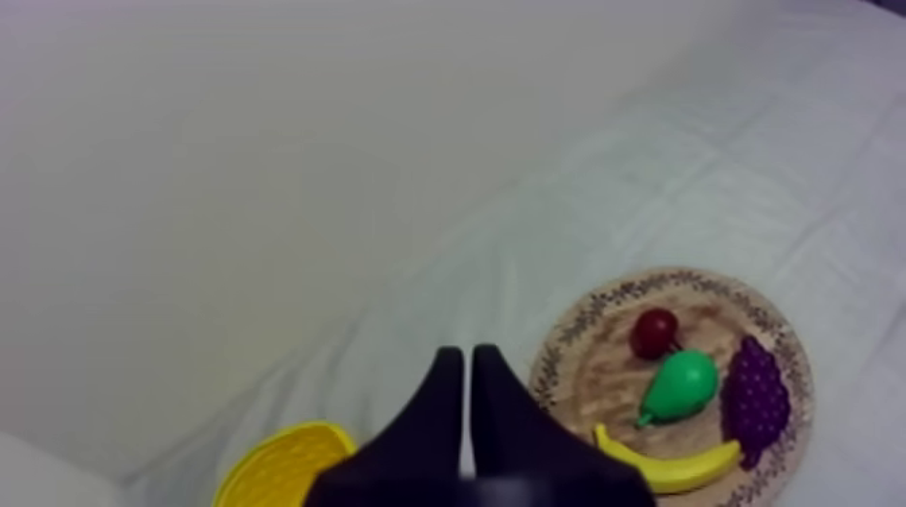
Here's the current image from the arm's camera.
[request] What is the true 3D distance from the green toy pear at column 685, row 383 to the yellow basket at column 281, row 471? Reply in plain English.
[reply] Roughly 453 mm in a straight line.
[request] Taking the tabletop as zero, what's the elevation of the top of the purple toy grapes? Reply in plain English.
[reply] Its top is 53 mm up.
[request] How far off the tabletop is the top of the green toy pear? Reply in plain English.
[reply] It reaches 62 mm.
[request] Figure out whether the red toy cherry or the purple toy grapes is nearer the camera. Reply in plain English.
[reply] The purple toy grapes is closer to the camera.
